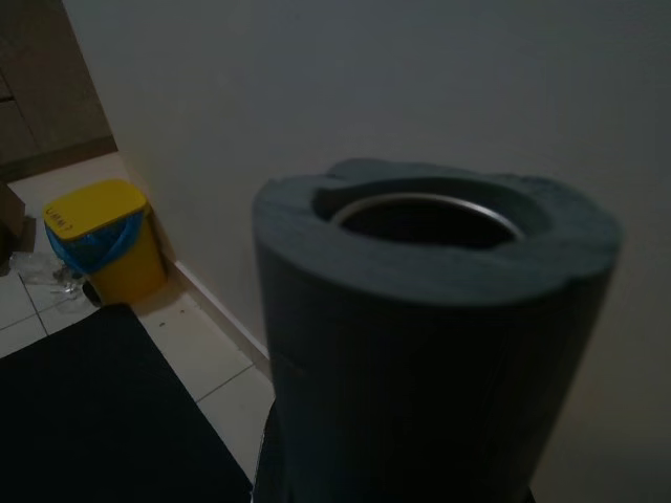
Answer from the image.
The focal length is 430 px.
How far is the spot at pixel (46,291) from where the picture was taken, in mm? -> 1165 millimeters
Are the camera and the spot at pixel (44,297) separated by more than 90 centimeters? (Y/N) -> Y
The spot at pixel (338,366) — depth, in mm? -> 75 millimeters
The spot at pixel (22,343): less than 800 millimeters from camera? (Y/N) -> N
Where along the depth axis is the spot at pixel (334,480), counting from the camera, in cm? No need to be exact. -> 9 centimeters
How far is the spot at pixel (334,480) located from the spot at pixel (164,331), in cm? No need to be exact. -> 107 centimeters
